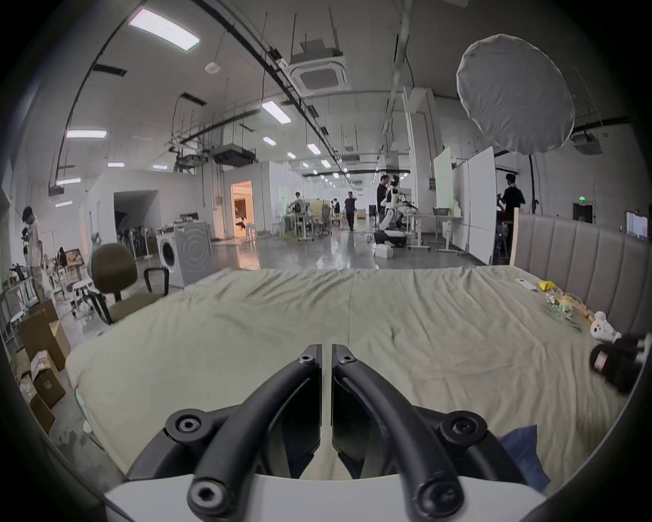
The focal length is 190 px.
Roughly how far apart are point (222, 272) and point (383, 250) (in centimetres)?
265.9

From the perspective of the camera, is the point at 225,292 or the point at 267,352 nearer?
the point at 267,352

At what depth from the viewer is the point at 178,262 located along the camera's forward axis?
195.3 cm

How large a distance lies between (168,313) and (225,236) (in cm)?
740.2

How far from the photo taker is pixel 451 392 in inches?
10.27

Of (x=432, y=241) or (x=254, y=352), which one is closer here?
(x=254, y=352)

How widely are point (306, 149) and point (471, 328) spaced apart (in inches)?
332.08

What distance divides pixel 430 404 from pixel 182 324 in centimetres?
72.7

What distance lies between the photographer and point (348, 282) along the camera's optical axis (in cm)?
87.4

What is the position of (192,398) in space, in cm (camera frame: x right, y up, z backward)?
(-26.6, -27.2, -25.8)

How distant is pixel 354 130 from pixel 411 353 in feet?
27.228

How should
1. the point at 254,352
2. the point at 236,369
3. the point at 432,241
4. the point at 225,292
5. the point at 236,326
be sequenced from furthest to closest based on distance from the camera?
the point at 432,241 → the point at 225,292 → the point at 236,326 → the point at 254,352 → the point at 236,369

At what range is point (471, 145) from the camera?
5.043 meters

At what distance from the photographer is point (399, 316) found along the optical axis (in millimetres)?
555

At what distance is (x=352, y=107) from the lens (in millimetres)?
5406

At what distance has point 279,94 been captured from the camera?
3.560 meters

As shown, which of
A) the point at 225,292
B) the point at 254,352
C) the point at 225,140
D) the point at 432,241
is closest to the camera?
the point at 254,352

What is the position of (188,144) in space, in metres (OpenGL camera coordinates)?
(-4.859, 4.146, -4.873)

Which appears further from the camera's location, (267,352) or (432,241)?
(432,241)

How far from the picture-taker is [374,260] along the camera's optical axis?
10.353ft

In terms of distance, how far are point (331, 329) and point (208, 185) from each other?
312.77 inches

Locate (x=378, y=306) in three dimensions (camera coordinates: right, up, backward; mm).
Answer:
(177, -154, -636)

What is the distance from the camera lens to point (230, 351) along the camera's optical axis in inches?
16.44
